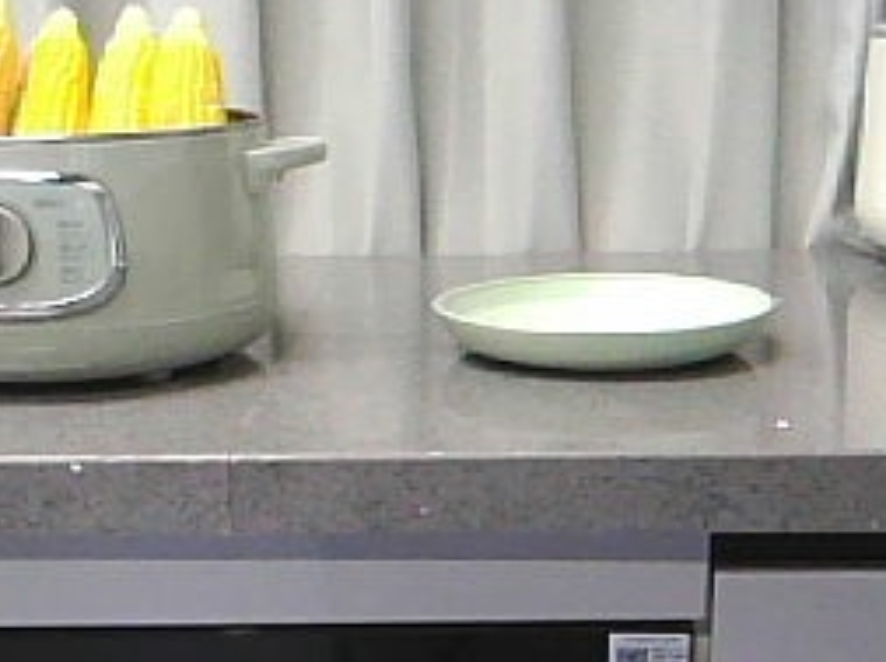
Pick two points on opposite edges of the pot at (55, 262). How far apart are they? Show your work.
Real size ≈ 12.3 cm
Edge pixels: (54, 136), (56, 378)
Apparent size = sqrt((56 - 54)^2 + (378 - 136)^2) = 242 px
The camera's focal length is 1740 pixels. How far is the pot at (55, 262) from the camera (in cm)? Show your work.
Distance from the camera = focal length * real size / apparent size = 1740 * 12.3 / 242 = 88.4 cm
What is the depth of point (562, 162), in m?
1.388
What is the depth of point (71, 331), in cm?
90.2
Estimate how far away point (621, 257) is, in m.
1.378
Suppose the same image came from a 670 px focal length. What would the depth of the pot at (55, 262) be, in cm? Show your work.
Distance from the camera = focal length * real size / apparent size = 670 * 12.3 / 242 = 34.1 cm
